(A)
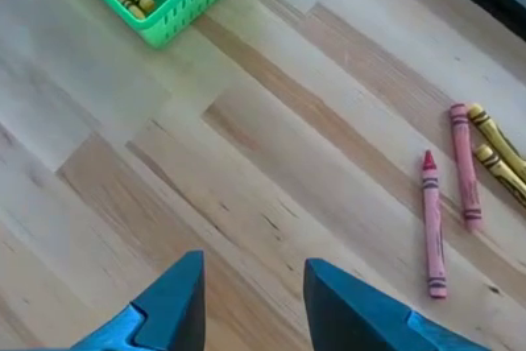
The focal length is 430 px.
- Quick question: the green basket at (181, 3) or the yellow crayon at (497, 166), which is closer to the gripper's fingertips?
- the green basket
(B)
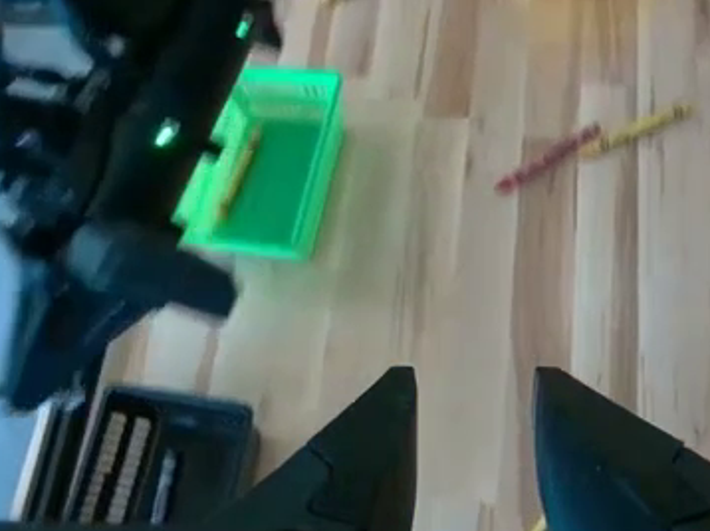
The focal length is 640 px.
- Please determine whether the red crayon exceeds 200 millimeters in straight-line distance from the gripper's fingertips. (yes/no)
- yes
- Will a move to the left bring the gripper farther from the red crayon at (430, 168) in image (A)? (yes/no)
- yes
